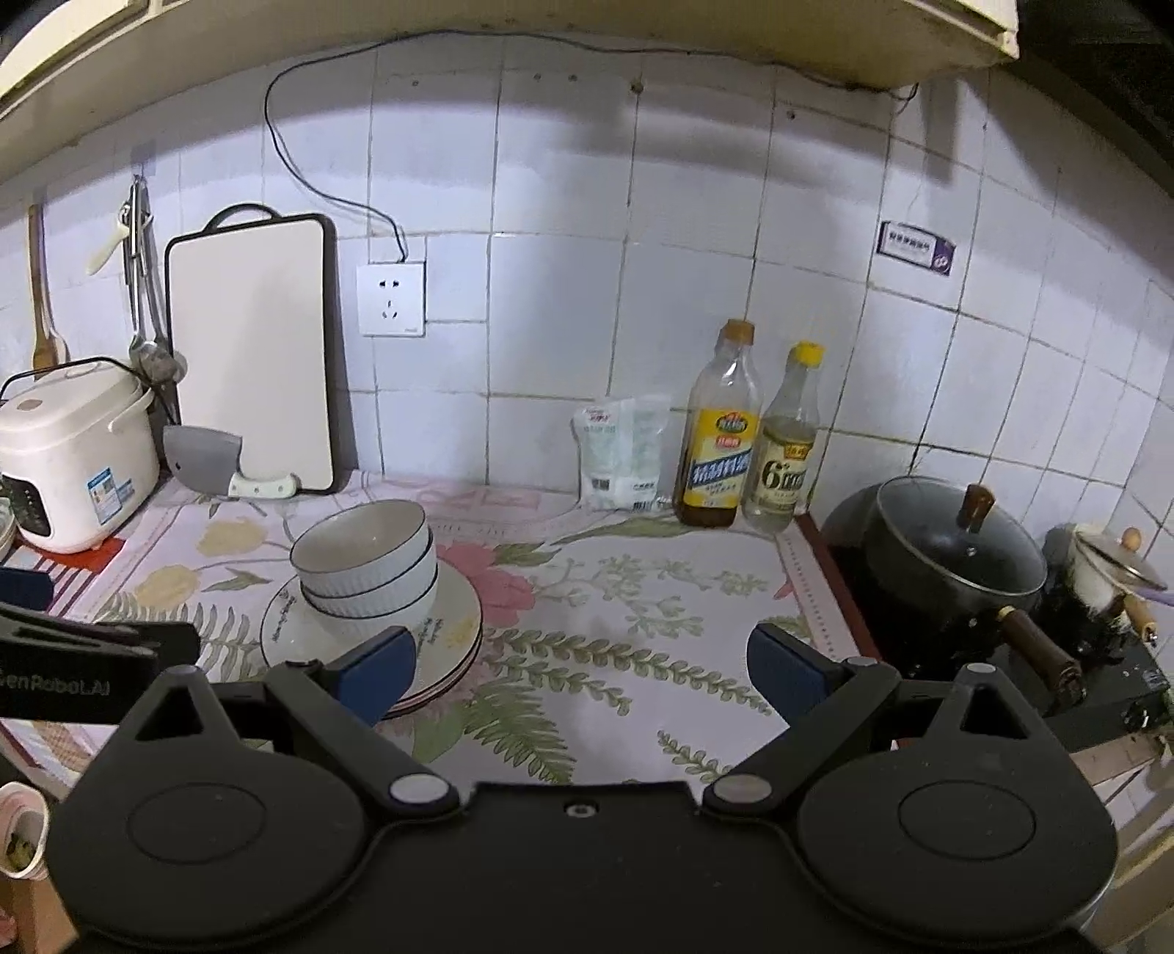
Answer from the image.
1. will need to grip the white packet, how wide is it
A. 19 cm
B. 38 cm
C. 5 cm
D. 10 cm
D
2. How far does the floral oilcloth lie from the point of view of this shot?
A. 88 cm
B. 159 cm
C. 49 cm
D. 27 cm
C
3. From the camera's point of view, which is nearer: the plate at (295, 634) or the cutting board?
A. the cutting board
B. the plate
B
